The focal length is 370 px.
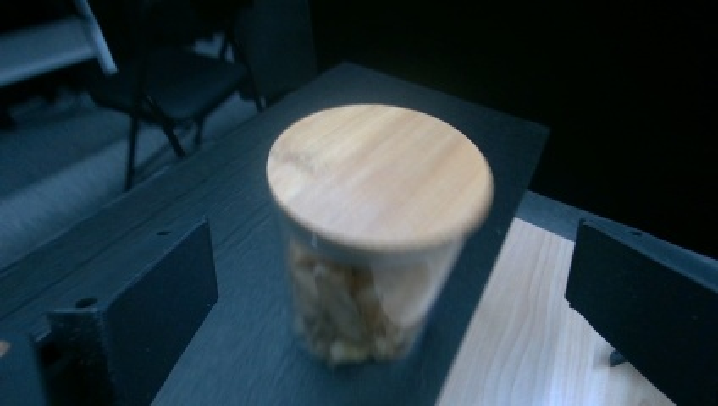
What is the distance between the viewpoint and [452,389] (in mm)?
378

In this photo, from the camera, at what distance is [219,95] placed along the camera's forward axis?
117.7 cm

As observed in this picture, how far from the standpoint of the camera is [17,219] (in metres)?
1.291

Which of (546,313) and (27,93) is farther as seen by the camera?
(27,93)

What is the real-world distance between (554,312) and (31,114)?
229.9 centimetres

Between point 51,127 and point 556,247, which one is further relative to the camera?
point 51,127

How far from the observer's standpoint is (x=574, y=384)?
0.388 metres

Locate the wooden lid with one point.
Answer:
(380,173)

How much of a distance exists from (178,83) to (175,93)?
71 mm

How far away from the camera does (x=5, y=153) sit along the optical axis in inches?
60.55

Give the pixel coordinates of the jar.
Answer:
[373,246]

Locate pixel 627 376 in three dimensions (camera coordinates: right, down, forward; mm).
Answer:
(294, 190, 399)

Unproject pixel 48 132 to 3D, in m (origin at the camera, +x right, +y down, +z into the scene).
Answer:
(-1.414, -0.321, 1.657)

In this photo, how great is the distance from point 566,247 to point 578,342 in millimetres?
154

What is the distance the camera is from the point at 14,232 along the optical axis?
125.2cm

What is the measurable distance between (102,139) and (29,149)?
273 mm

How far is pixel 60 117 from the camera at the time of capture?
68.86 inches

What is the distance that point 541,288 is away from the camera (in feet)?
1.567

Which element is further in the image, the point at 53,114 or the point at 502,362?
the point at 53,114
